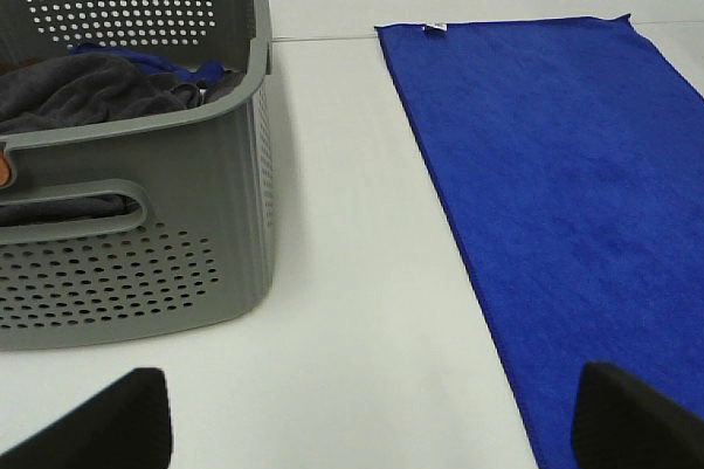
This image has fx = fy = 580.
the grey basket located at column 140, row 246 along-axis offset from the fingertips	21.4cm.
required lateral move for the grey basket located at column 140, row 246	Left.
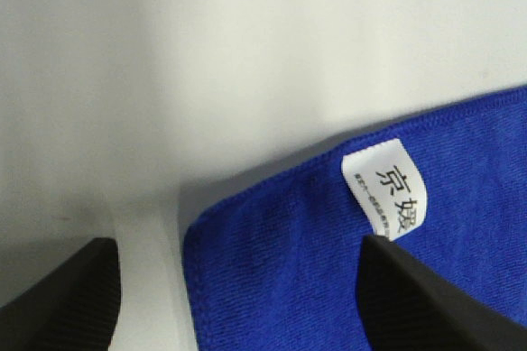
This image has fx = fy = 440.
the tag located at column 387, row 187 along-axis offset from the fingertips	3.5cm.
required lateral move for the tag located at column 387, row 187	Right.
